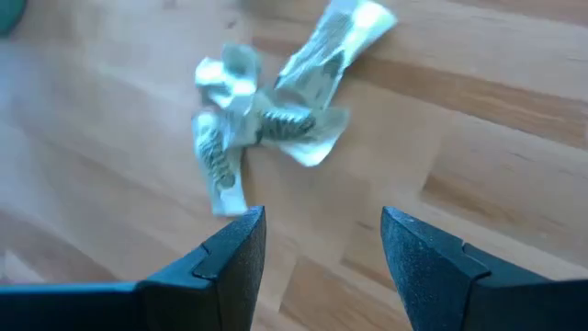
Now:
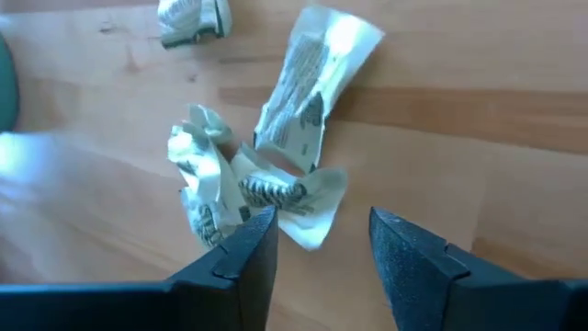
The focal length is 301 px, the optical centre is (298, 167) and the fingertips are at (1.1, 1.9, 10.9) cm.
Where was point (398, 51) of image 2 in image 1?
[403, 35]
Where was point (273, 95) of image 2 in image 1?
[304, 47]
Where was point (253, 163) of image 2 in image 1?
[269, 100]
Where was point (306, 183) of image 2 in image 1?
[317, 117]
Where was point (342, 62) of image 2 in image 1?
[363, 34]
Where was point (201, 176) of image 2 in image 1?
[235, 94]
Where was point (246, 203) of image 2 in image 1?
[261, 128]
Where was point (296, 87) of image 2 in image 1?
[324, 45]
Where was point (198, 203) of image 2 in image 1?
[211, 128]
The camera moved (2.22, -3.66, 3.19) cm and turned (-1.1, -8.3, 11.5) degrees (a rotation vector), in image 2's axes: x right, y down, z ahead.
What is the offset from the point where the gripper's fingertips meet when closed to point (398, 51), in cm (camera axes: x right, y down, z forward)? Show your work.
Match in image 1: (403, 35)
Lens distortion: small
Without the rotation = (403, 35) rotated by (1.1, 8.3, -11.5) degrees = (424, -4)
Parallax in y = -4 − 51 = -55 px
Pixels from centre = -4 − 167 = -171 px
Depth = (focal length × move down − pixels from centre × move ahead) ÷ parallax = (301 × (-3.66) − (-171) × 3.19) ÷ (-55) = (-1101.66 − (-545.49)) ÷ (-55) = -556.17 ÷ (-55) = 10.1 cm
Right of the camera = (x − centre x) × depth ÷ focal length = (398 − 298) × 10.1 ÷ 301 = 3.4 cm
Down from the camera = (y − centre y) × depth ÷ focal length = (51 − 167) × 10.1 ÷ 301 = -3.9 cm
Offset = (right, down, depth) − fingertips = (3.4, -3.9, 10.1) − (1.1, 1.9, 10.9) = (2.3, -5.8, -0.8) cm
Would closing now pinch that exact spot? no
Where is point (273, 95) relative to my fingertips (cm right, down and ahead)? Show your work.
Match in image 1: (304, 47)
Lens distortion: small
Without the rotation = (304, 47) rotated by (1.1, 8.3, -11.5) degrees = (323, 36)
Parallax in y = 36 − 95 = -59 px
Pixels from centre = 36 − 167 = -131 px
Depth = (focal length × move down − pixels from centre × move ahead) ÷ parallax = (301 × (-3.66) − (-131) × 3.19) ÷ (-59) = (-1101.66 − (-417.89)) ÷ (-59) = -683.77 ÷ (-59) = 11.6 cm
Right of the camera = (x − centre x) × depth ÷ focal length = (273 − 298) × 11.6 ÷ 301 = -1.0 cm
Down from the camera = (y − centre y) × depth ÷ focal length = (95 − 167) × 11.6 ÷ 301 = -2.8 cm
Offset = (right, down, depth) − fingertips = (-1.0, -2.8, 11.6) − (1.1, 1.9, 10.9) = (-2.1, -4.7, 0.7) cm
Would closing now pinch that exact spot? no
